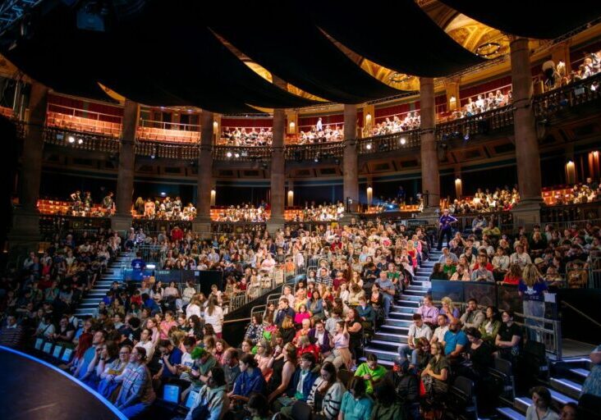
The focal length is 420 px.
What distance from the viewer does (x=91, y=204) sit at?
21688 millimetres

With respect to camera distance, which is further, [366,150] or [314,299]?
[366,150]

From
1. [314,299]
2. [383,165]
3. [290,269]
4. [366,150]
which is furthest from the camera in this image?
[383,165]

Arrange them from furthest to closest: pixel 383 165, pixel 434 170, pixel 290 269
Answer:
pixel 383 165 > pixel 434 170 > pixel 290 269

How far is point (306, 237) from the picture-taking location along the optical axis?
1586 cm

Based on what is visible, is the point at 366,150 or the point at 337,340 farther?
the point at 366,150

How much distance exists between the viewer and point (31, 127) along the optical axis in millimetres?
18781

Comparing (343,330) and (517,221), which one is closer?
(343,330)

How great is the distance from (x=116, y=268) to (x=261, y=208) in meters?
9.73

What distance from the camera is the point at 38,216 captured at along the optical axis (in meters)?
18.3

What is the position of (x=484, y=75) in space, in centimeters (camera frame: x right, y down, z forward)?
(1006, -736, 2306)

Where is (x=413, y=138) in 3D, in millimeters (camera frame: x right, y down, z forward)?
(5376, -3421, 20031)

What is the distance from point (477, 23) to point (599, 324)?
1798 cm

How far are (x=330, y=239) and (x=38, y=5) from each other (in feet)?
37.1

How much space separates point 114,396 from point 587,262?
9.21m

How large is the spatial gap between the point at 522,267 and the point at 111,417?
817 cm

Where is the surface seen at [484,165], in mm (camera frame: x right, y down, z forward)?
(9682, -2350, 22094)

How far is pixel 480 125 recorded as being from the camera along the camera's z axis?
57.5ft

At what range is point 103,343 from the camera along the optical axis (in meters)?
7.34

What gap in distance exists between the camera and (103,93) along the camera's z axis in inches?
338

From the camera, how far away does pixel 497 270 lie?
9.46m

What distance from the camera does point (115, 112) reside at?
27.3m

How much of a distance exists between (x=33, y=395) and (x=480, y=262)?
8.47 metres
